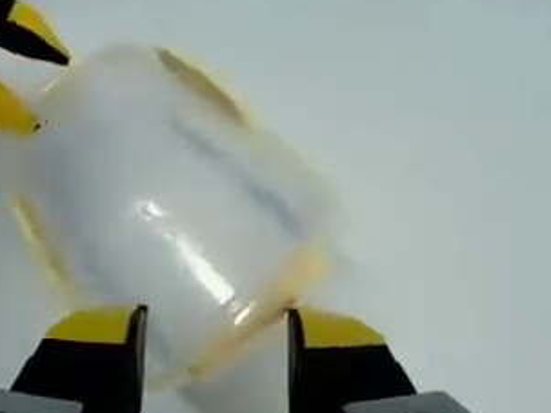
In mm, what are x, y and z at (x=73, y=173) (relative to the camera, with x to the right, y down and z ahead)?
(-142, -20, 246)

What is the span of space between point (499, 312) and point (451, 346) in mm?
35

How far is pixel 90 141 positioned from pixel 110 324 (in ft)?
0.675

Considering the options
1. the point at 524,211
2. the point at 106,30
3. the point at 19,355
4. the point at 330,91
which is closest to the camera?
the point at 19,355

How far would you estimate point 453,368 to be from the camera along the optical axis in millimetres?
179

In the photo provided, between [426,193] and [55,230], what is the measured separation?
23.8 centimetres

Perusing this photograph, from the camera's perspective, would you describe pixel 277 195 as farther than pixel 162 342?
Yes

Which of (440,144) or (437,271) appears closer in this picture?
(437,271)

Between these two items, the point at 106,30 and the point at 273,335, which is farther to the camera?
the point at 106,30

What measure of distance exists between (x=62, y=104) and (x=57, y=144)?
42 mm

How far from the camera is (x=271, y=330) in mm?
197

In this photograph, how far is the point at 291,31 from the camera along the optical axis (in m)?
0.292

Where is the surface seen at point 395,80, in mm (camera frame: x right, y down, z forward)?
(90, -87, 261)

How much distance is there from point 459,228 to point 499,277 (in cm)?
4.0

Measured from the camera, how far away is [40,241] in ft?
0.737

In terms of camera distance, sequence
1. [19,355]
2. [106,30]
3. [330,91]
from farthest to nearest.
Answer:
1. [106,30]
2. [330,91]
3. [19,355]

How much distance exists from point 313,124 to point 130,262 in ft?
0.475

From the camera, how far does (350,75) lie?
0.267 metres

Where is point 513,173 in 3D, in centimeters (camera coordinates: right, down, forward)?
(16.0, -1.4, 22.2)

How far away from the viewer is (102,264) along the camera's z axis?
0.217m

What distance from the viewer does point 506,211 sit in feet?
0.695

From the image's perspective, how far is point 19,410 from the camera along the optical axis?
50mm

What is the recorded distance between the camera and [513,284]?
0.633 ft
